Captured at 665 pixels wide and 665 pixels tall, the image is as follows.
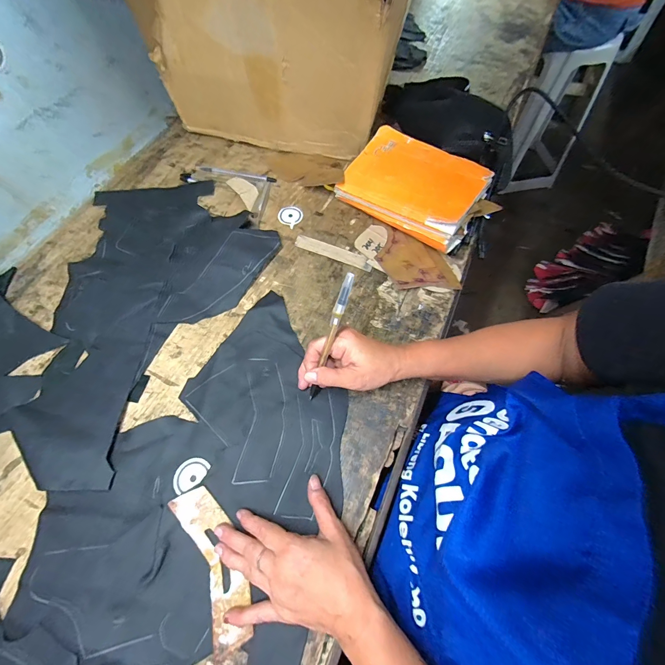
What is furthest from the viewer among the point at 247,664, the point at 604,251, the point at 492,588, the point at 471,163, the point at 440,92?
the point at 604,251

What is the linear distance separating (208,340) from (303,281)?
154mm

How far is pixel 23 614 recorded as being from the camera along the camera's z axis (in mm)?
289

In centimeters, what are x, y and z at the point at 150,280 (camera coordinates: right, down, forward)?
(-26.0, -7.5, 44.7)

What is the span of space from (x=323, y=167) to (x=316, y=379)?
0.39 metres

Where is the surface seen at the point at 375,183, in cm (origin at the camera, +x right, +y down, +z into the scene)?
(6.5, -22.7, 47.8)

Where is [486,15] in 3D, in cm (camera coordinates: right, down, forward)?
(38.7, -79.7, 78.9)

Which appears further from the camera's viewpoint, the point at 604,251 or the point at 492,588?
the point at 604,251

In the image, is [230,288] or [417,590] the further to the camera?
[230,288]

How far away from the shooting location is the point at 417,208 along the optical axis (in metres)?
0.45

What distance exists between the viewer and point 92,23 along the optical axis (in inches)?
17.88

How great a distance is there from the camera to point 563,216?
4.926ft

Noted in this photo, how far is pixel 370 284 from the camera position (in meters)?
0.45

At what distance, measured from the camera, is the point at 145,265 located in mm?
459

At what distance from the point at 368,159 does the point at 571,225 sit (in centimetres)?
147.2

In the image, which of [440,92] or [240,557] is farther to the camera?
[440,92]

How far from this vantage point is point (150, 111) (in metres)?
0.59

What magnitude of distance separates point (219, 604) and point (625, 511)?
33.0cm

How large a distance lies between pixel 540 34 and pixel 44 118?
41.29 inches

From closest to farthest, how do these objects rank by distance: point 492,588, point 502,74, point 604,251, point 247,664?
point 492,588 < point 247,664 < point 502,74 < point 604,251

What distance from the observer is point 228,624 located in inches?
11.05

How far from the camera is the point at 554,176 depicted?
60.69 inches

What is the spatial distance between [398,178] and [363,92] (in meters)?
0.13
